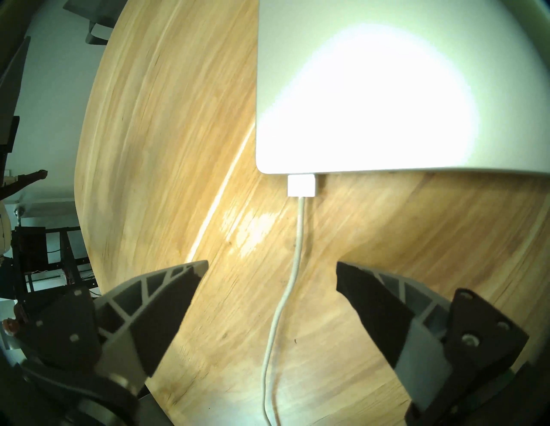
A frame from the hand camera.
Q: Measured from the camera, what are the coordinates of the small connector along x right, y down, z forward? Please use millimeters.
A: (17, -13, 115)
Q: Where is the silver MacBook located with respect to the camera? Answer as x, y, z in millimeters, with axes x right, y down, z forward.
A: (45, -57, 89)
